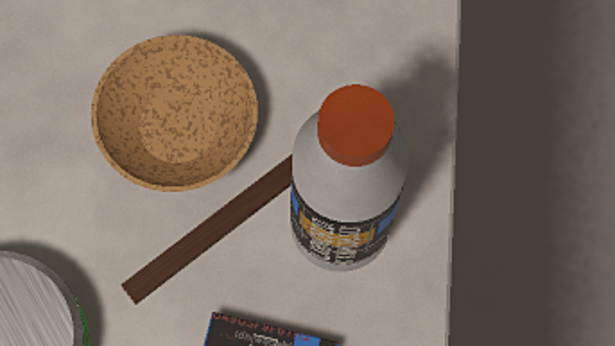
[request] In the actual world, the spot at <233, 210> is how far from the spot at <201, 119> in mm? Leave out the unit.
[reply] 51
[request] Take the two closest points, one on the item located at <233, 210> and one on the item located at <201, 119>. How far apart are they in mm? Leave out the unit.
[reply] 16
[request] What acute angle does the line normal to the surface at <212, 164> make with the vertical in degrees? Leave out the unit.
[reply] 49
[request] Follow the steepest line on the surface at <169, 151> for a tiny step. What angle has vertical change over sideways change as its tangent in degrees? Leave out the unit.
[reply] 1
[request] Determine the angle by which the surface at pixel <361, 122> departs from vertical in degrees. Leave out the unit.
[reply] 90
